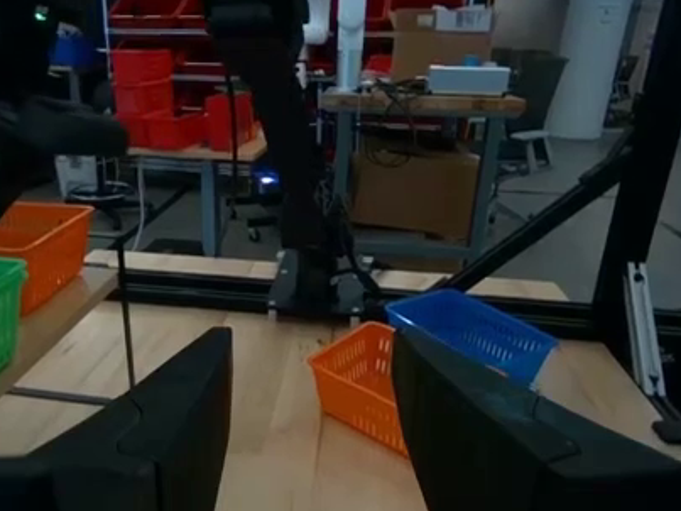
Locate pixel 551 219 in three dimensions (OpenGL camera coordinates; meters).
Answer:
(0.254, 0.044, -0.703)

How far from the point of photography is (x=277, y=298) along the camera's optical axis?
73.9cm

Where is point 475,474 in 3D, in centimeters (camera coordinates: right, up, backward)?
(1.8, -3.0, -7.7)

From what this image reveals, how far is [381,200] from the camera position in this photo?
2630mm

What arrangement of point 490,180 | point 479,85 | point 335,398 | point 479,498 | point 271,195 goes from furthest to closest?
point 271,195 > point 490,180 > point 479,85 > point 335,398 > point 479,498

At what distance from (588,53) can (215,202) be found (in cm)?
390.2

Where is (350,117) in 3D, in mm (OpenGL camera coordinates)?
(35, 590, -2376)

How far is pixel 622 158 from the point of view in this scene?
67.2cm

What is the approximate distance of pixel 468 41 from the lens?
2623 millimetres

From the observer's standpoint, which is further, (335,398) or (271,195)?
(271,195)

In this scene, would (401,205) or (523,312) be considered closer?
(523,312)

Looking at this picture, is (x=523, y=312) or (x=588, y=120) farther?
(x=588, y=120)

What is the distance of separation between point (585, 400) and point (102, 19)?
185.73 inches

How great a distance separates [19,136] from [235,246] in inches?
114.18

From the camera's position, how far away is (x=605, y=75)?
508.1cm

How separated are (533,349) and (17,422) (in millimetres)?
537

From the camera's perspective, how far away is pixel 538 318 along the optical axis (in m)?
0.766

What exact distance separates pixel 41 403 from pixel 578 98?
5.430 meters

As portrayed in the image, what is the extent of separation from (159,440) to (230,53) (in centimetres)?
50.1

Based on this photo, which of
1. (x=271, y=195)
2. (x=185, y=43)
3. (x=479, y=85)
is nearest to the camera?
(x=479, y=85)

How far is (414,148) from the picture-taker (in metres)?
2.667

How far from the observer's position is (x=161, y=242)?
320.0 cm

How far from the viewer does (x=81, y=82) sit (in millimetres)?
4140
